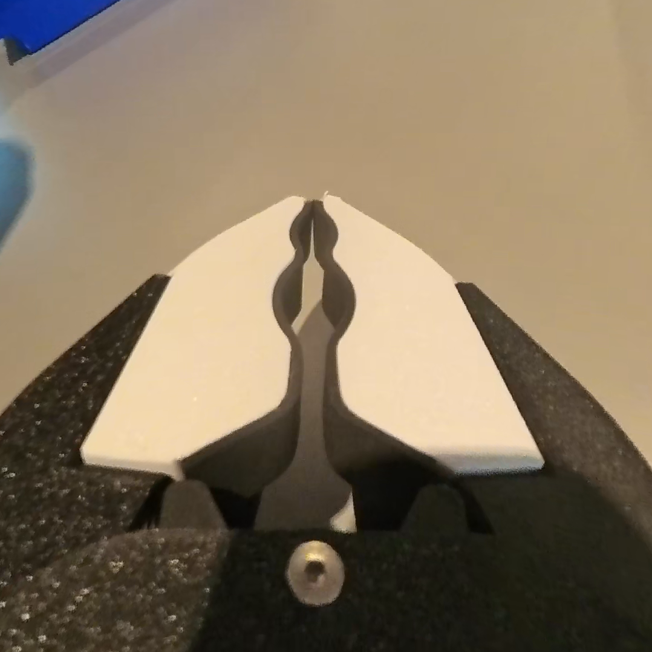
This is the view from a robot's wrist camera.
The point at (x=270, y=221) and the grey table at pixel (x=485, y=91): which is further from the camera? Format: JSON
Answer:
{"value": "grey table at pixel (x=485, y=91)"}
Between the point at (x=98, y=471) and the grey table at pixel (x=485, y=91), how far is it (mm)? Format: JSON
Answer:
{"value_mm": 233}
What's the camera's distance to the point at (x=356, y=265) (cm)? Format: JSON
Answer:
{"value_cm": 9.6}
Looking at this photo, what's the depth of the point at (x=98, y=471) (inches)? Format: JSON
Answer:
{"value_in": 2.6}
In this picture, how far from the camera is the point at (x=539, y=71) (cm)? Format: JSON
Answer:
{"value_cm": 21.8}
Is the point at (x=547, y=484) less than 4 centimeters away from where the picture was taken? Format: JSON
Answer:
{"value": false}
